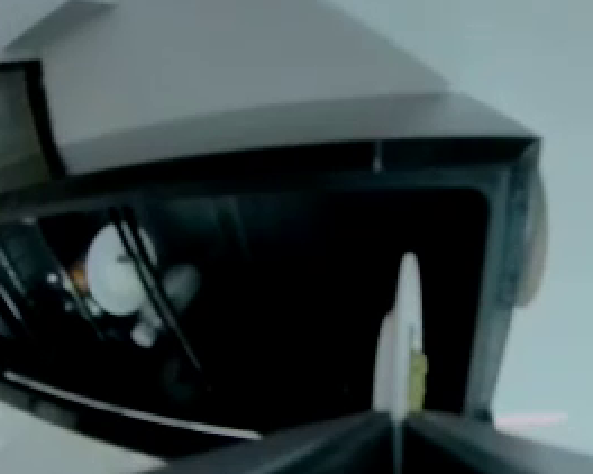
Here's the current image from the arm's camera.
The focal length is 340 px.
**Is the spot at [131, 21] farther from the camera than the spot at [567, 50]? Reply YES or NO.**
YES

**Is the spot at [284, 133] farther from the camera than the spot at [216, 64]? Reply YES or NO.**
NO

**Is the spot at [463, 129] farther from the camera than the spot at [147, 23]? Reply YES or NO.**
NO

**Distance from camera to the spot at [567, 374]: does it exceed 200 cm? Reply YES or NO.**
NO

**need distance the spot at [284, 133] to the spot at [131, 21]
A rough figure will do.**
Approximately 58 cm.

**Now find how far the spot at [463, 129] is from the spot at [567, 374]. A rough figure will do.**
Just about 80 cm.

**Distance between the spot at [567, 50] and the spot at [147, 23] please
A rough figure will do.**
Estimated: 74 cm.

